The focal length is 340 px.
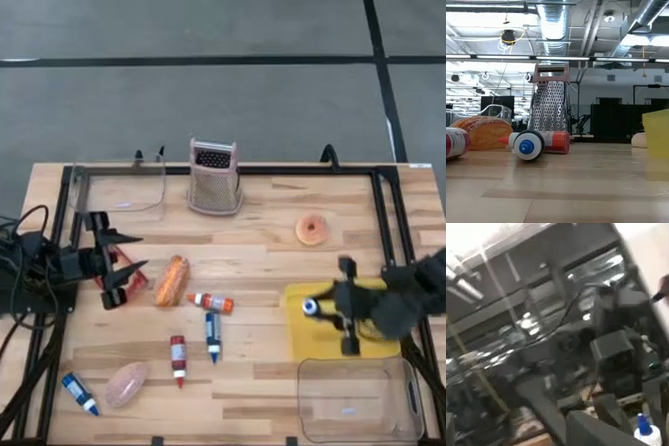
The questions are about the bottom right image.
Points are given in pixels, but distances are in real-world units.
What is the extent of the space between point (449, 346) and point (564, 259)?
1954mm

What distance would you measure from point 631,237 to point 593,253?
505mm

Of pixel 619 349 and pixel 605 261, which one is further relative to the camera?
pixel 605 261

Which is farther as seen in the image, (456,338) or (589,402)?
(456,338)

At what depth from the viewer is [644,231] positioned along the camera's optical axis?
4.334 m

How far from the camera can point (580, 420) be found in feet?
0.326

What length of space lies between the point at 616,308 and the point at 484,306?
4315 millimetres

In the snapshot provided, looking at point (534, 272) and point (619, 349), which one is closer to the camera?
point (619, 349)

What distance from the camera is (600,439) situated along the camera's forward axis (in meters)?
0.086

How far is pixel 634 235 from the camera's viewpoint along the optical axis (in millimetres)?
4367

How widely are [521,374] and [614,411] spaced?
31.5 cm

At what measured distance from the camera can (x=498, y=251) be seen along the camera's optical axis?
15.330 ft

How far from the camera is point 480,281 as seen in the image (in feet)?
15.394

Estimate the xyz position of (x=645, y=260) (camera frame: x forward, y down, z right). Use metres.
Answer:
(4.329, -0.849, 0.977)

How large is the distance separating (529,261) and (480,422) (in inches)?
91.01

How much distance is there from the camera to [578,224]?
4697 mm

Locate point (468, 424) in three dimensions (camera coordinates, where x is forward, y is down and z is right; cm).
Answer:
(453.5, 125.7, -123.6)

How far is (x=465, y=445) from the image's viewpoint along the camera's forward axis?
4.542m

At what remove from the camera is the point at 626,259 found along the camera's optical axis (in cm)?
459.1

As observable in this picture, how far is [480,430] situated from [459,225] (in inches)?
105.15

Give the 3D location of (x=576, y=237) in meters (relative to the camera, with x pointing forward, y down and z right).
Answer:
(4.691, -1.257, 0.210)
